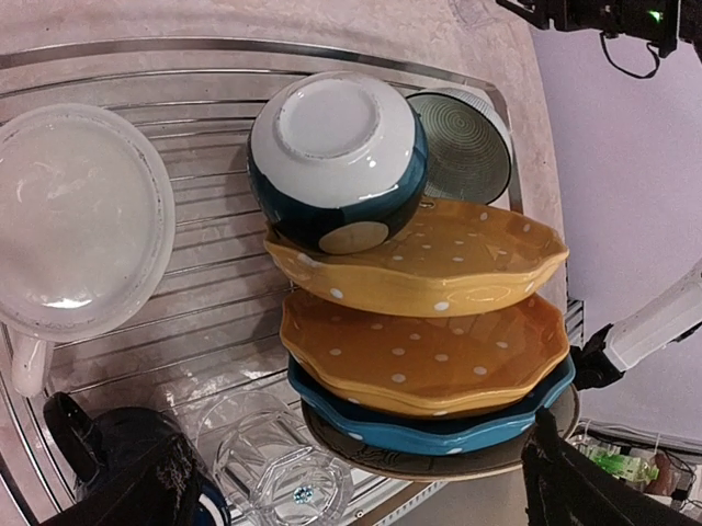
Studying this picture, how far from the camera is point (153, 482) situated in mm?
72

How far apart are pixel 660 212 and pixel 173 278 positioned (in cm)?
75.0

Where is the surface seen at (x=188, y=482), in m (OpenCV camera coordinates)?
(-0.046, 0.061, 0.089)

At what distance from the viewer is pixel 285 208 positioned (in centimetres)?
20.3

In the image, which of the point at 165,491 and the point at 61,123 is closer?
the point at 165,491

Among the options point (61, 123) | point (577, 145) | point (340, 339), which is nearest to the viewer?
point (61, 123)

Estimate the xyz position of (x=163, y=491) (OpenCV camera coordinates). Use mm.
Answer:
(-47, 56, 77)

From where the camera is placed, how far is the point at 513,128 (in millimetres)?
531

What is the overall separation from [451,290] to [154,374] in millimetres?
213

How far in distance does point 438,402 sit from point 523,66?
0.626m

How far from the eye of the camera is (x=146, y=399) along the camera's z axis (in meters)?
0.242

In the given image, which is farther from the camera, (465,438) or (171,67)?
(171,67)

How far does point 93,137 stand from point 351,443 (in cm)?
19.7

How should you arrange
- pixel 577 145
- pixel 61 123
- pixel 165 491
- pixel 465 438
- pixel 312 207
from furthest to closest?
1. pixel 577 145
2. pixel 312 207
3. pixel 465 438
4. pixel 61 123
5. pixel 165 491

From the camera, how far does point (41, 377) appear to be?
5.06 inches

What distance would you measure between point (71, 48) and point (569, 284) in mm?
867

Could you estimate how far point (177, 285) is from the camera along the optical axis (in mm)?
258

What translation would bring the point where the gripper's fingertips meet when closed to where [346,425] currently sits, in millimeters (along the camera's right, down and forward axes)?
(-4, 31, 90)

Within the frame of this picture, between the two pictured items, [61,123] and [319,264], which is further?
[319,264]

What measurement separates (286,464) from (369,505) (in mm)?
235

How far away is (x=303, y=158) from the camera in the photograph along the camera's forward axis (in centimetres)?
18.7

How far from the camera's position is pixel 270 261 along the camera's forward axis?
0.991 ft

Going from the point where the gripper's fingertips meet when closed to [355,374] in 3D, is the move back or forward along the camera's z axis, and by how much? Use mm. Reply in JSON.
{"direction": "forward", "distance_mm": 95}

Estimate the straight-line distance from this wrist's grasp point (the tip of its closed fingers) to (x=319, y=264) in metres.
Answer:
0.100

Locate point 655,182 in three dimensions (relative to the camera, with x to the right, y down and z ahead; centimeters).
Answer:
(54.8, -14.6, 54.0)

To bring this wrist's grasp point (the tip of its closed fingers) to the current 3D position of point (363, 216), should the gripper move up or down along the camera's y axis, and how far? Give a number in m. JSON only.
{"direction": "up", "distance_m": 0.075}

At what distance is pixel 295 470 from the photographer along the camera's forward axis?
0.195m
